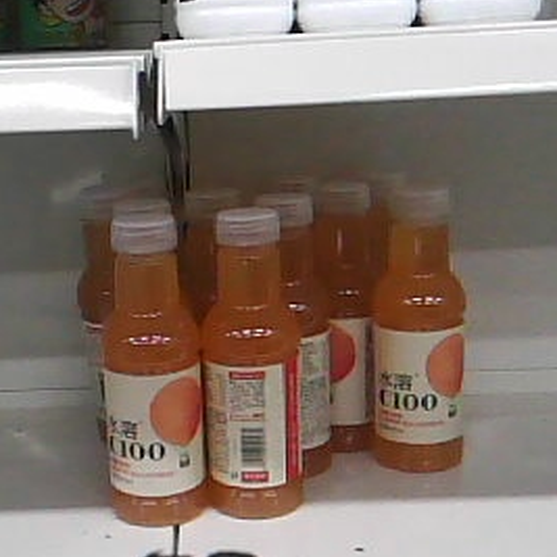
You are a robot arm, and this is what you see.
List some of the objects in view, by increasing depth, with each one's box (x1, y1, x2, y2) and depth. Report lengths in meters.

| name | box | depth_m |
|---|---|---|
| orange juice bottle | [104, 213, 207, 526] | 0.633 |
| orange juice bottle | [202, 207, 302, 519] | 0.633 |
| orange juice bottle | [179, 188, 240, 323] | 0.679 |
| orange juice bottle | [255, 192, 332, 478] | 0.689 |
| orange juice bottle | [373, 188, 465, 471] | 0.692 |
| orange juice bottle | [315, 181, 373, 453] | 0.743 |

